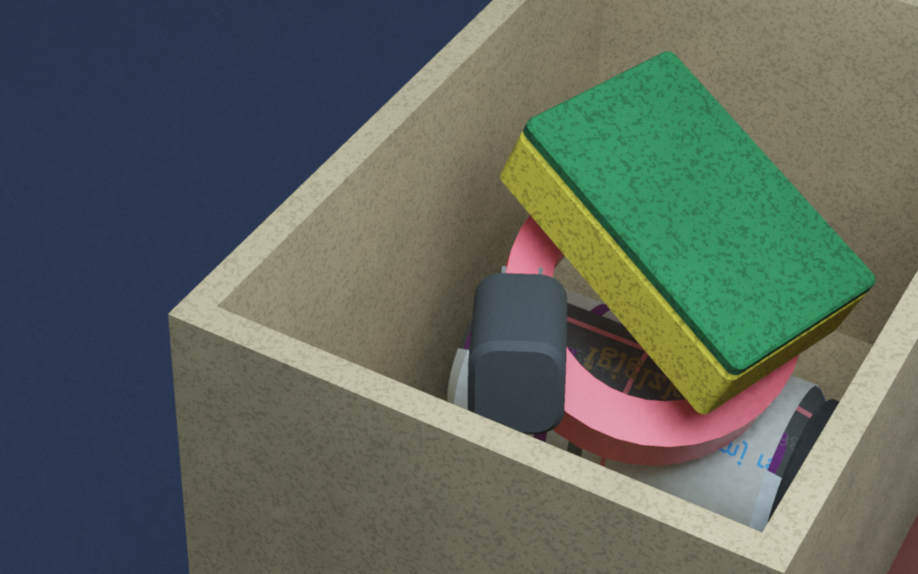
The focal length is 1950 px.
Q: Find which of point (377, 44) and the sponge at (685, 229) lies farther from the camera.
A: It would be point (377, 44).
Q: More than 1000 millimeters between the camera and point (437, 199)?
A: nope
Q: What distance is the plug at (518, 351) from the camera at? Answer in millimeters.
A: Approximately 616 millimeters.
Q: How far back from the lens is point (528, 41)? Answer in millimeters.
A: I'd estimate 746 millimeters.
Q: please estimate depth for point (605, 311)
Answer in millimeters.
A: 748 millimeters, roughly.
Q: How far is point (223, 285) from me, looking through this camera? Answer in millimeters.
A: About 600 millimeters from the camera.
